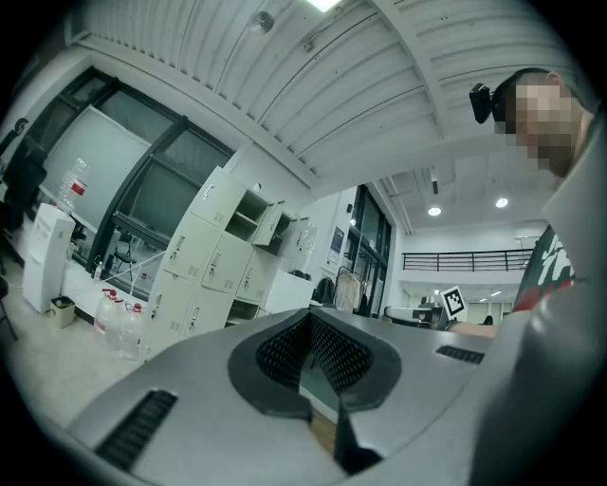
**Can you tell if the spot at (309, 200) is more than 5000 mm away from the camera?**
No.

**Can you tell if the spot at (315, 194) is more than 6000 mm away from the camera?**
No.

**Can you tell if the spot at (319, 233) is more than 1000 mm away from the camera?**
Yes.

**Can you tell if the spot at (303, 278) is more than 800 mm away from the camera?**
Yes.

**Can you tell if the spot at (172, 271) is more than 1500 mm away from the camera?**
No.

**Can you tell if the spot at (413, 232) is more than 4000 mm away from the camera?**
Yes.

